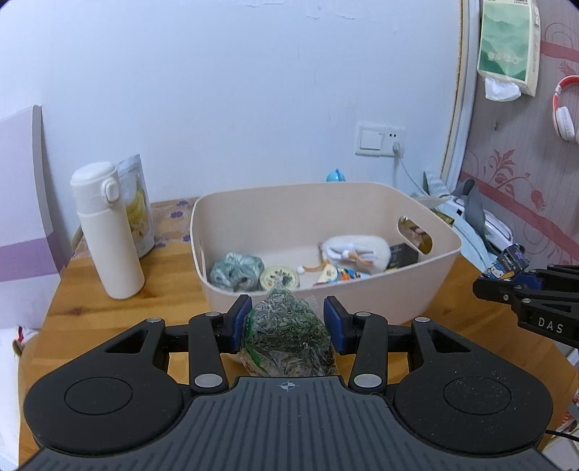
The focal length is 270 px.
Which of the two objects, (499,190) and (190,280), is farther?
(499,190)

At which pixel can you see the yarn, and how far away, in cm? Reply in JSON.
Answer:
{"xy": [237, 272], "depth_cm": 33.1}

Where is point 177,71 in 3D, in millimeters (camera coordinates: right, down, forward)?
(-230, -346, 449)

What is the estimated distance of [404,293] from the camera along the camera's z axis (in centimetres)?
24.9

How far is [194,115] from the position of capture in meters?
0.514

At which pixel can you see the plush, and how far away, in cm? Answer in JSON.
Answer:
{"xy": [356, 252], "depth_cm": 36.2}

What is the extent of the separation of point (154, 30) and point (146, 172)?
32.2cm

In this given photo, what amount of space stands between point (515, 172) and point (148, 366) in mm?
912

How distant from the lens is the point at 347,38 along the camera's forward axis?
515mm

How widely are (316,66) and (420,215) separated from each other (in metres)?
0.431

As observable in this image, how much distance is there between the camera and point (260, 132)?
0.584 m

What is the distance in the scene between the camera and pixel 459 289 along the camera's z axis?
1.226ft

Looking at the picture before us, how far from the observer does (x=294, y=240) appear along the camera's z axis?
1.366ft

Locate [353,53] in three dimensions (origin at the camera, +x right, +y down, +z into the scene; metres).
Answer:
(0.159, -0.455, 0.540)

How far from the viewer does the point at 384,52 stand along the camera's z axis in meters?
0.557

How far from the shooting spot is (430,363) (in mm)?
63

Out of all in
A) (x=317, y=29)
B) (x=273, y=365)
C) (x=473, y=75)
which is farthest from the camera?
(x=473, y=75)

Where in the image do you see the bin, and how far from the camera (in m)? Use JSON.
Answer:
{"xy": [362, 290], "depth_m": 0.216}

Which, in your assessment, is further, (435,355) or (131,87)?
(131,87)

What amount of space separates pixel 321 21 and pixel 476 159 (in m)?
0.640
